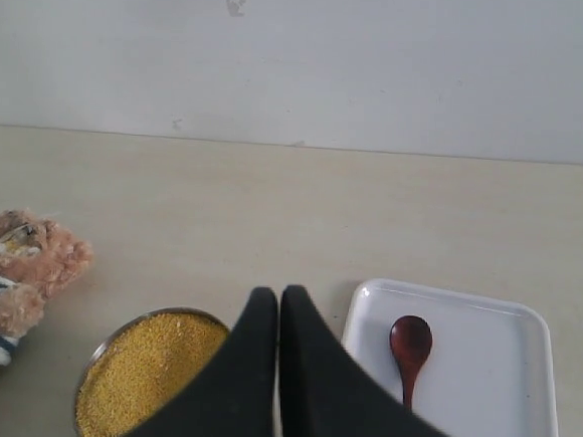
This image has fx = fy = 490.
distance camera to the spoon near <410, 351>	51 cm
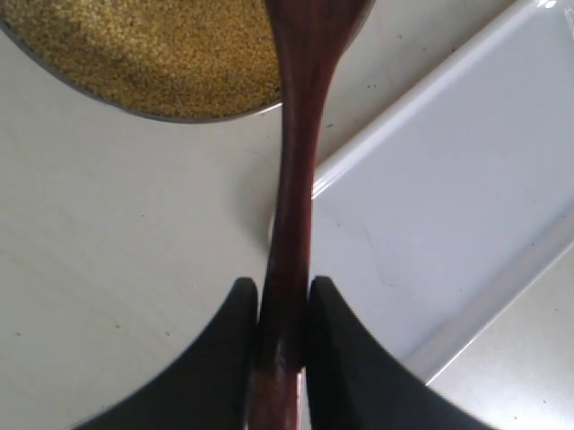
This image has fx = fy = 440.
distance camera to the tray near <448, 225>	32 cm
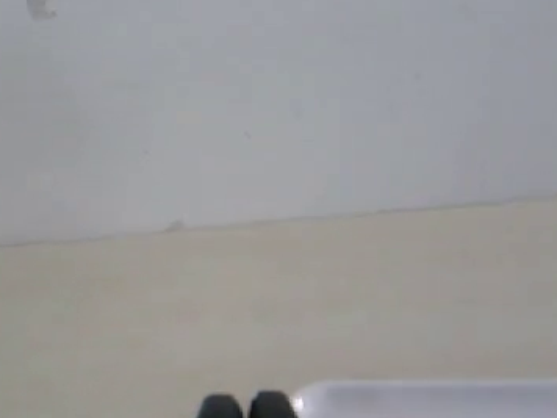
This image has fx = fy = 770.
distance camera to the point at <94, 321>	60 cm
